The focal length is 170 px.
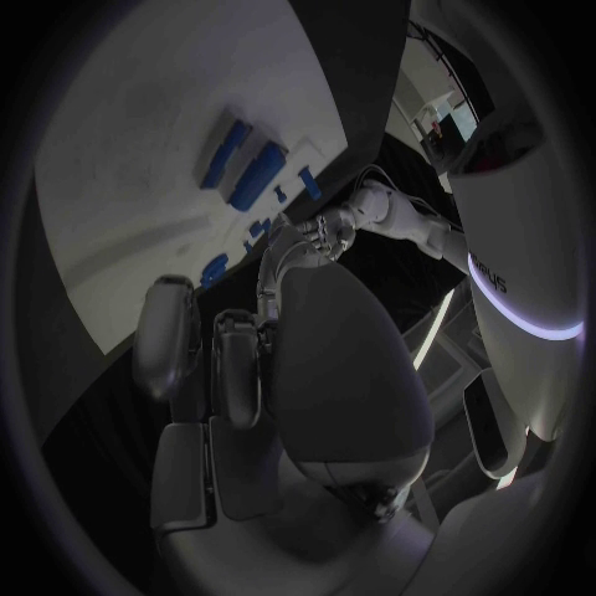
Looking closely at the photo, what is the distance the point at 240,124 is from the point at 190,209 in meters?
0.09

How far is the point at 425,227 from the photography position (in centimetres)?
43.2

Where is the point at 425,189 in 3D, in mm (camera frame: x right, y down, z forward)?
(1053, -697, 981)

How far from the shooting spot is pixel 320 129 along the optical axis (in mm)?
174

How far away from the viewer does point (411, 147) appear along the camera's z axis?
3.121 ft

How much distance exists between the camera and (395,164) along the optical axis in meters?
1.00

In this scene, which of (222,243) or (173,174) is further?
(222,243)

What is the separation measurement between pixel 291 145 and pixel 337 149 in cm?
14.9

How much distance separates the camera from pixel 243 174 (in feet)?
0.44

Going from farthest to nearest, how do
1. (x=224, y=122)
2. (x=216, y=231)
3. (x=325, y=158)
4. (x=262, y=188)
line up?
(x=325, y=158) → (x=216, y=231) → (x=262, y=188) → (x=224, y=122)

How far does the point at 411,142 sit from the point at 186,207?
1.68 metres

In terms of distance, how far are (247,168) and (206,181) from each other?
0.04 m

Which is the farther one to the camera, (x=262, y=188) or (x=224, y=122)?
(x=262, y=188)

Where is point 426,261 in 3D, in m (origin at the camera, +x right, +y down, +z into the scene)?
(1.075, -0.237, 1.087)

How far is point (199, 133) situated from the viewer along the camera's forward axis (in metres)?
0.08

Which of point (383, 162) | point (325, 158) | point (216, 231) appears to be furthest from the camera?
point (383, 162)

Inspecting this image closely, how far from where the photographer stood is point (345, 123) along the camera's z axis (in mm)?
192

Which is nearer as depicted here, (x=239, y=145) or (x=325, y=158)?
(x=239, y=145)

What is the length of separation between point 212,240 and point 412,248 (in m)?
1.39

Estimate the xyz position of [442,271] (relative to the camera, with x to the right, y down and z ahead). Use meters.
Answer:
(1.231, -0.176, 1.046)

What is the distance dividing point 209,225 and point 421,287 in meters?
1.49

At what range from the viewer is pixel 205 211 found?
0.16 m

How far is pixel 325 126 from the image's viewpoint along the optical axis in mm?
173
